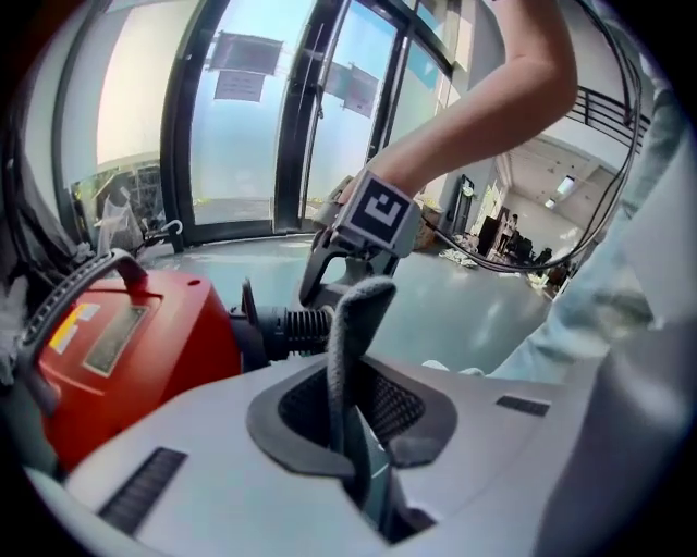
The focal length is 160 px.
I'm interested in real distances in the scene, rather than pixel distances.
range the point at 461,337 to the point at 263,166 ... 1602 millimeters.
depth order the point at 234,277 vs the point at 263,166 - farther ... The point at 263,166.
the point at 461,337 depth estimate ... 738 millimeters.
